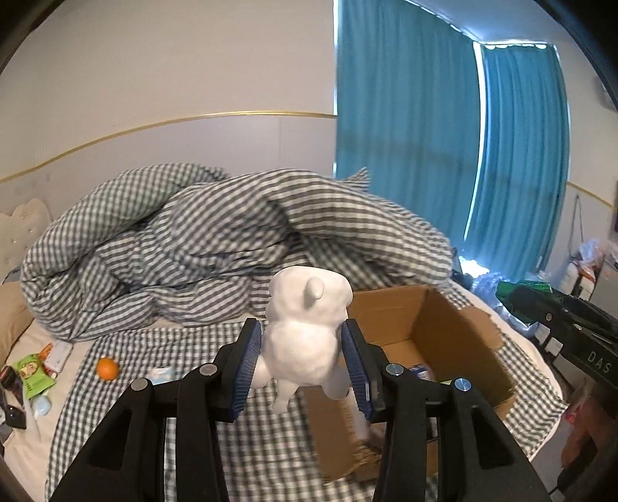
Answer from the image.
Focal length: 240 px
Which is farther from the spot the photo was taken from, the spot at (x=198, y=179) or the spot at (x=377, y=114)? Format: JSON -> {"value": "spot at (x=377, y=114)"}
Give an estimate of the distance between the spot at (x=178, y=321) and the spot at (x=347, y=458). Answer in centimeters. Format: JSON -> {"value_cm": 50.4}
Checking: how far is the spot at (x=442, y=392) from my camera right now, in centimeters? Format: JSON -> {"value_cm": 6.3}
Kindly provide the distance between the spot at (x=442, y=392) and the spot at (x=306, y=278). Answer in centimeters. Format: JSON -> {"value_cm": 8.0}
